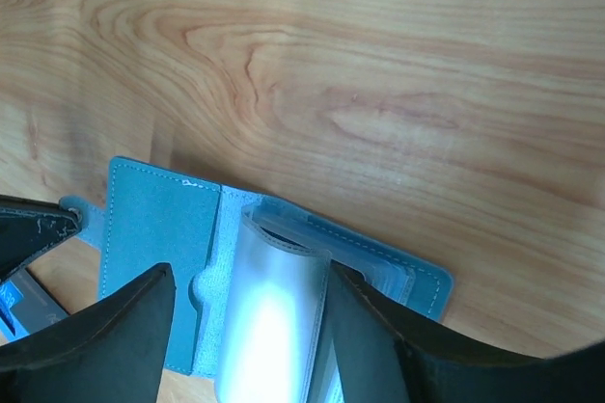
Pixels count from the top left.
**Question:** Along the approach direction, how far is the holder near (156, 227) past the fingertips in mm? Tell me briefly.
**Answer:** Roughly 41 mm ahead of the tips.

